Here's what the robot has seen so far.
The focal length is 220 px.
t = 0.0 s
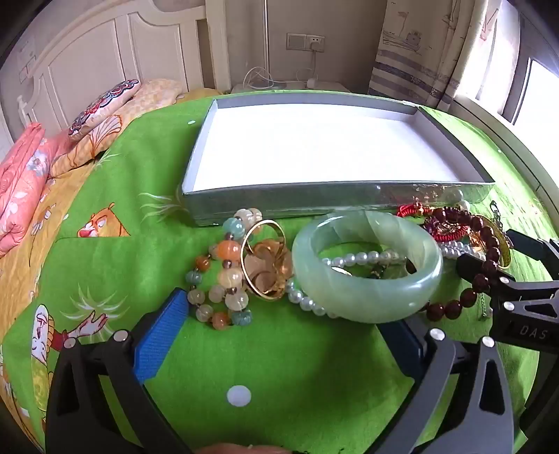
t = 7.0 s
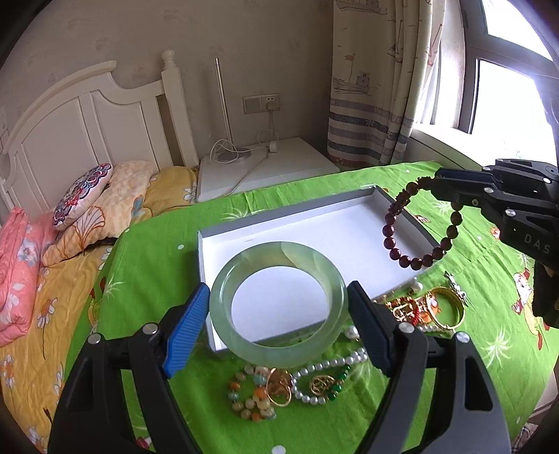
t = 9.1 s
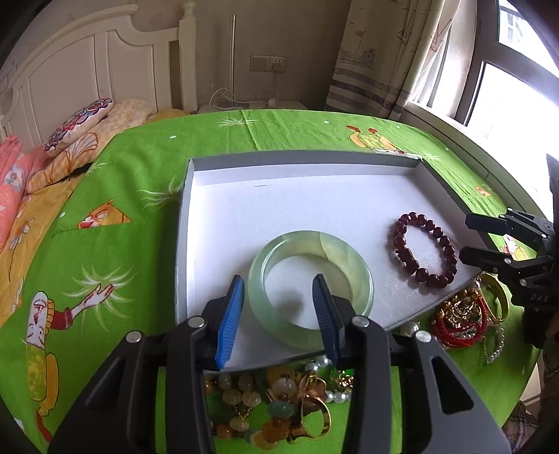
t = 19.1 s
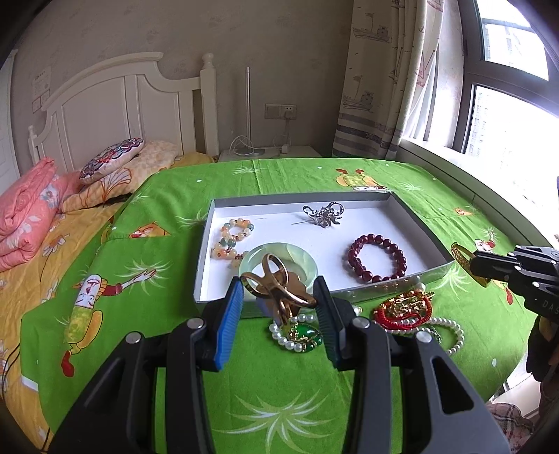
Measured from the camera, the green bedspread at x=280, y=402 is 0.124 m away.
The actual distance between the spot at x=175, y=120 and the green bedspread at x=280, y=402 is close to 1.226 m.
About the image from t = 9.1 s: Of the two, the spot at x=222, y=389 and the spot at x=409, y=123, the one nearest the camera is the spot at x=222, y=389.
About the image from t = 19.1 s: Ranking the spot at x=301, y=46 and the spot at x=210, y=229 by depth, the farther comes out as the spot at x=301, y=46.
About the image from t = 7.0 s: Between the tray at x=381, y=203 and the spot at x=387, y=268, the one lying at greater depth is the tray at x=381, y=203.
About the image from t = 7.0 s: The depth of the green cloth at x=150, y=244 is 0.313 m.
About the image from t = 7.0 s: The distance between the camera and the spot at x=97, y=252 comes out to 0.549 m.
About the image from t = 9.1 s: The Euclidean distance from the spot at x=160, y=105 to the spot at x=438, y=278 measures 1.161 m.
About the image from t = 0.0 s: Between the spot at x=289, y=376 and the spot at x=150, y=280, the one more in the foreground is the spot at x=289, y=376.
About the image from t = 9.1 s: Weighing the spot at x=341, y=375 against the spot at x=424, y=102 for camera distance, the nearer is the spot at x=341, y=375.
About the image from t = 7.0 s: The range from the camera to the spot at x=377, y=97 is 0.640 m.
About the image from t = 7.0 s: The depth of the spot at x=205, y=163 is 0.896 m.
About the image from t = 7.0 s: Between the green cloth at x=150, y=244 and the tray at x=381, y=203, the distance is 0.390 m.
